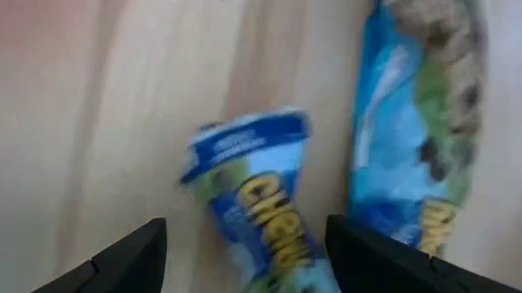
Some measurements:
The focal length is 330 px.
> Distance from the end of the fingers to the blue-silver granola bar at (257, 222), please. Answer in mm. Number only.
12
